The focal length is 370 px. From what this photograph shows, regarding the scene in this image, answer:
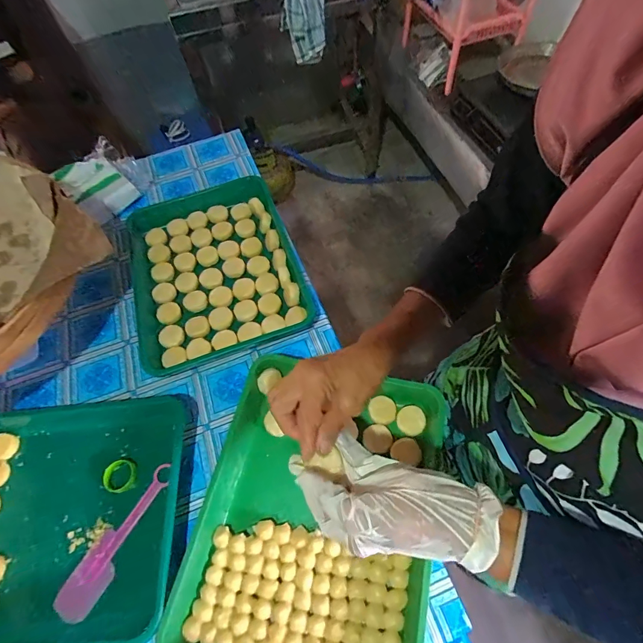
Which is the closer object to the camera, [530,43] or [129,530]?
[129,530]

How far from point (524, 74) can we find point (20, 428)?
1592 millimetres

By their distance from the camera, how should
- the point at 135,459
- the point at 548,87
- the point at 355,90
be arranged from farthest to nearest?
the point at 355,90 > the point at 135,459 > the point at 548,87

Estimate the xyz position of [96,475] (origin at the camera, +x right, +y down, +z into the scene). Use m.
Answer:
(-0.318, 0.218, 0.518)

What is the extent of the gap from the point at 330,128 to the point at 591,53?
1.931 meters

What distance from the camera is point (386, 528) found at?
0.292m

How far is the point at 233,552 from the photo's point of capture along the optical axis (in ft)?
1.468

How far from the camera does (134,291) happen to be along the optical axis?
66.7 centimetres

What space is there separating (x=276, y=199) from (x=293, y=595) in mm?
1607

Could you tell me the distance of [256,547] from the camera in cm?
45.0

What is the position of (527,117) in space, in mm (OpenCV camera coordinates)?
(676, -670, 1202)

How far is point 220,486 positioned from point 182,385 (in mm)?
174

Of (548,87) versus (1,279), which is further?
(1,279)

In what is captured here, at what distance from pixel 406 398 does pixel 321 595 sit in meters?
0.259

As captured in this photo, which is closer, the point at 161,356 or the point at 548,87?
the point at 548,87

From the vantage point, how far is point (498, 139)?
122.1cm

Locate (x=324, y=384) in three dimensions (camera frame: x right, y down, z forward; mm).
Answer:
(3, 59, 345)

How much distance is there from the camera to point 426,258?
5.314 feet

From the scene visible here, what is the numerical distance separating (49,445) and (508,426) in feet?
2.039

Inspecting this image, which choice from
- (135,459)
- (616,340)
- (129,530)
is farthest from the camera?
(135,459)

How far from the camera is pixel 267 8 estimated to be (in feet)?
3.659

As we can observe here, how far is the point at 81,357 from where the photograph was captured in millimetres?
615

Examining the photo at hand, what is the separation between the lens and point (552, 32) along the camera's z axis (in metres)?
1.163
